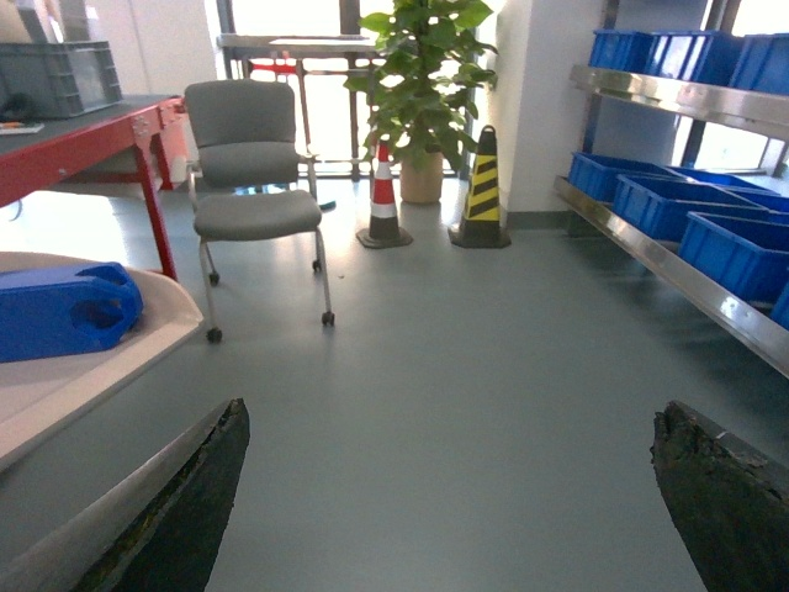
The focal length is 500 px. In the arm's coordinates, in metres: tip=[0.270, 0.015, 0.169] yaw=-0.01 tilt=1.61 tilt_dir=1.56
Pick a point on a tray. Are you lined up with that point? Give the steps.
Tray: pixel (75, 376)
Spot straight below the gripper: below the image
Gap right in the image ≈ -0.196 m
Gap up in the image ≈ 0.144 m
Image right, in the arm's axes = (cos(yaw), sin(yaw)) = (cos(-0.01), sin(-0.01)) = (1.000, -0.010)
Image up, in the arm's axes = (-sin(yaw), cos(yaw)) = (0.010, 1.000)
Move = gap right × image right + gap up × image up = -0.196 × (1.000, -0.010) + 0.144 × (0.010, 1.000) = (-0.195, 0.146) m
New position = tip + move = (0.270, 0.015) + (-0.195, 0.146) = (0.075, 0.161) m
Length of the move = √((-0.195)² + 0.146²) = 0.244 m
Lined up (within 0.02 m)? 0.244 ≥ 0.02, so no
